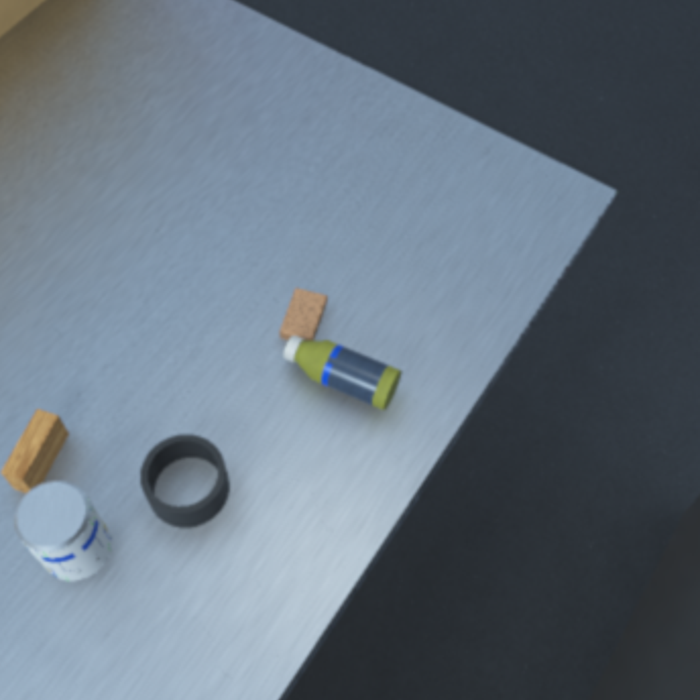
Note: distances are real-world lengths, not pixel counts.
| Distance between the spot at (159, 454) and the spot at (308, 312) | 0.255 m |
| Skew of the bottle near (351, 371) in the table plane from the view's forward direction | 66° |
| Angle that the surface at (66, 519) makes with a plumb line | 90° |
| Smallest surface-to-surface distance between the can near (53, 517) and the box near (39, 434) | 0.044 m |
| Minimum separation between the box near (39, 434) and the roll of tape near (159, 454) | 0.111 m |
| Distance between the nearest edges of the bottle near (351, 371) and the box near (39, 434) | 0.260 m |
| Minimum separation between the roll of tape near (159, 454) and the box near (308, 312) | 0.172 m |
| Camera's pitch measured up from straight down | 29° |
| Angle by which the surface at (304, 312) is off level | 0° |
